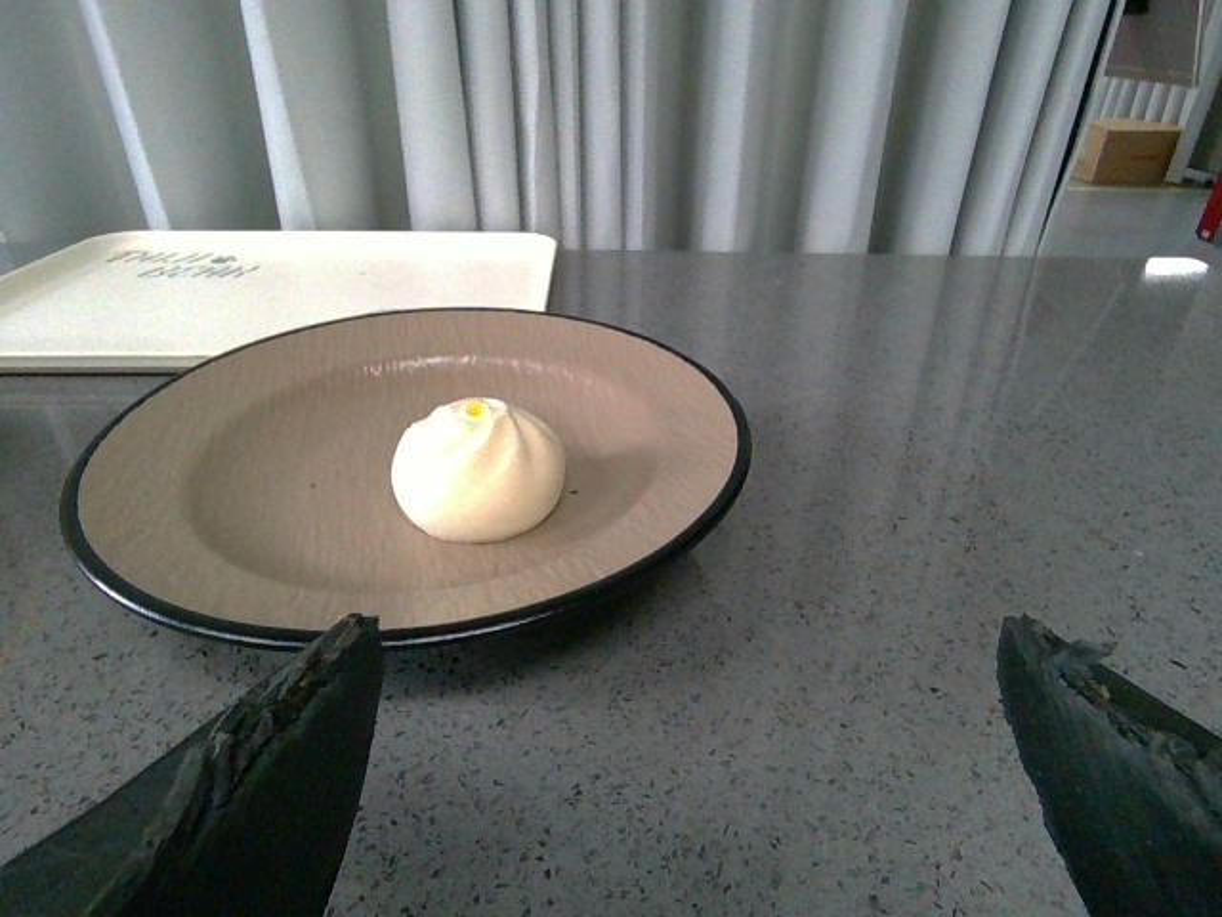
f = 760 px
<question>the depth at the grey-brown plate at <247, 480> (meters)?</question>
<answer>0.271 m</answer>
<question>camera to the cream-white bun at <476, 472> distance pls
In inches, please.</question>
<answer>9.4 in</answer>
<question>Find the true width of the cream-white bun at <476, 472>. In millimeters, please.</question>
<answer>57 mm</answer>
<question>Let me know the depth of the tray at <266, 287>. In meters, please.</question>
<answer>0.556 m</answer>
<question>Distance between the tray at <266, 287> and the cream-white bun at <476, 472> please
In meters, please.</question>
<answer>0.405 m</answer>
